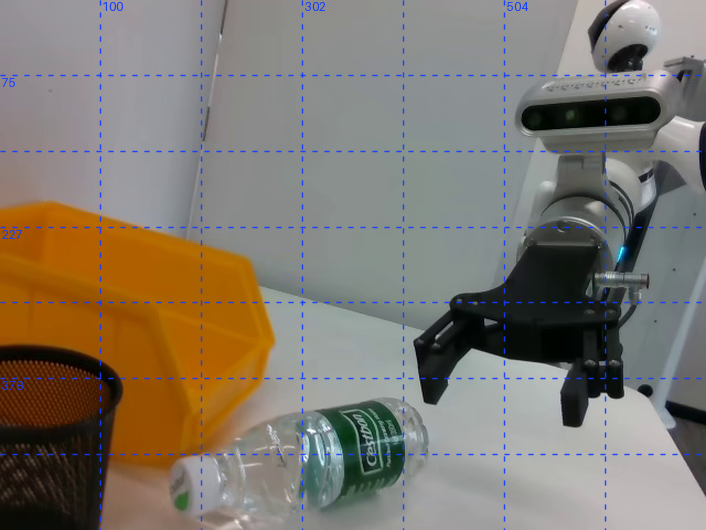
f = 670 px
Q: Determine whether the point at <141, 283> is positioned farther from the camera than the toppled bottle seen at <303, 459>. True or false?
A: true
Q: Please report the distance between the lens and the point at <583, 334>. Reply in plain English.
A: It's about 37.0 centimeters away.
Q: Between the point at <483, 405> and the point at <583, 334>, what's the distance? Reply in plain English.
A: About 30.6 centimeters, straight-line.
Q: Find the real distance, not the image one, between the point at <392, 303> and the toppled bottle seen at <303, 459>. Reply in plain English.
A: It's about 47.0 centimeters.
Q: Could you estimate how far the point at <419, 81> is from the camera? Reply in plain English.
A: It's 79.6 centimeters away.
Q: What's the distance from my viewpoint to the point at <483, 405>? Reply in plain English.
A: Its depth is about 65.9 centimeters.
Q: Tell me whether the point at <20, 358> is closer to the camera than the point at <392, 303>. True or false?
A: true
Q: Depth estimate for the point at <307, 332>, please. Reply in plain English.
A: Roughly 74.2 centimeters from the viewpoint.
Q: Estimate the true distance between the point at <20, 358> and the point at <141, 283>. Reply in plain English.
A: It comes to 20.4 centimeters.
